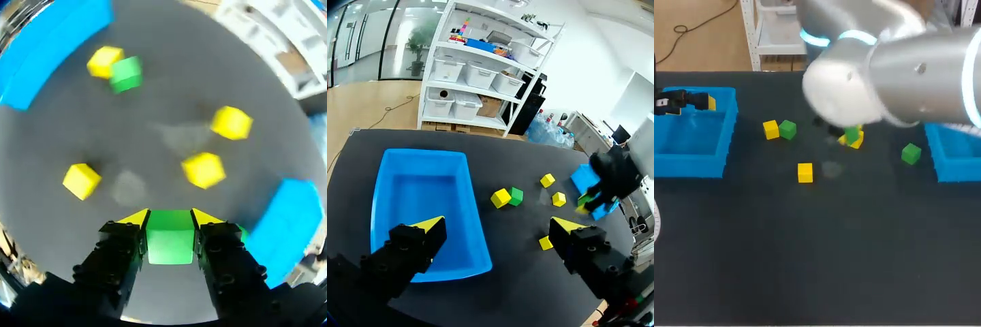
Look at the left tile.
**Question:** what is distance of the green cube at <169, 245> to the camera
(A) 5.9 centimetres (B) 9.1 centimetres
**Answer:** B

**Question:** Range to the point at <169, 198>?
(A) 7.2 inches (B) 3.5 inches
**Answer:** A

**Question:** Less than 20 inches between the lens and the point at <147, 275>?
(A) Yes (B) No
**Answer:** A

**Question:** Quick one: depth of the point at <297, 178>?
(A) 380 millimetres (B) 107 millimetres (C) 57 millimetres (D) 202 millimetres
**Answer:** D

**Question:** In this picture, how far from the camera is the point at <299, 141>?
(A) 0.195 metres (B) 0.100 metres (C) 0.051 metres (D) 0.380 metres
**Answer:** A

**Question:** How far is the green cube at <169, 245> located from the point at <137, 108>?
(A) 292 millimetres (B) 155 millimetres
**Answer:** B

